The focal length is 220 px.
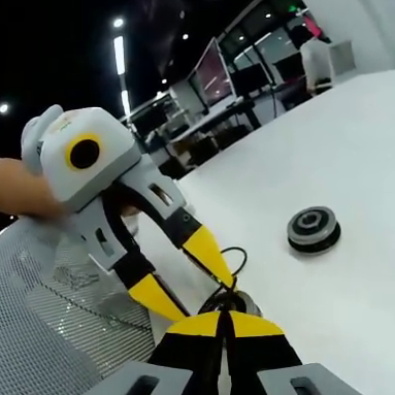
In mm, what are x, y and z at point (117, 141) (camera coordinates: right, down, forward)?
(-57, -39, 146)

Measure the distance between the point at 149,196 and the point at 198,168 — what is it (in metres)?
0.449

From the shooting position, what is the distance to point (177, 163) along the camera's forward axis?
11.317ft

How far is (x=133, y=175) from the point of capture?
172 mm

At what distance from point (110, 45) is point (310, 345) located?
341.5cm

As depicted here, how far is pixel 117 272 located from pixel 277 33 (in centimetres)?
390.7

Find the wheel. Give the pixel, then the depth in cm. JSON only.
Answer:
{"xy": [313, 228], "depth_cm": 14.6}

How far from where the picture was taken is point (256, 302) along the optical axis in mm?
144

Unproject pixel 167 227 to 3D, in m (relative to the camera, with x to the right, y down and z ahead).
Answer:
(-0.021, 0.020, 0.147)

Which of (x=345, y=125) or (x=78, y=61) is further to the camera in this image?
(x=78, y=61)

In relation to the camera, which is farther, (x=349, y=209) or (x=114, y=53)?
(x=114, y=53)

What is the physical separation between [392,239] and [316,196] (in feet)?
0.346

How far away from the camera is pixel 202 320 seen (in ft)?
0.285

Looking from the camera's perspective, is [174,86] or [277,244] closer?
[277,244]

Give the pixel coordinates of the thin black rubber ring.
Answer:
(240, 256)

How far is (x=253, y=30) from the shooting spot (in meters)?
2.914

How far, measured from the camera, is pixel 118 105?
164.08 inches

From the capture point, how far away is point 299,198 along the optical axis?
224 mm

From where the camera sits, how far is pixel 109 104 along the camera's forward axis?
3.902 m
